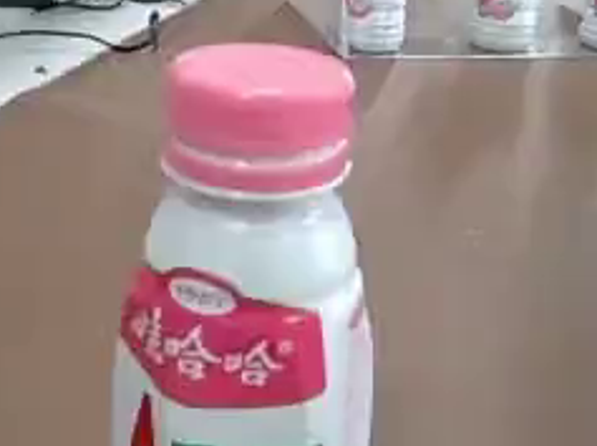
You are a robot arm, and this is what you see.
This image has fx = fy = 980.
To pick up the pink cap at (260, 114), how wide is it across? 3.8 centimeters.
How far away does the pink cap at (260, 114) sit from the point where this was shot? 19.1 centimeters.
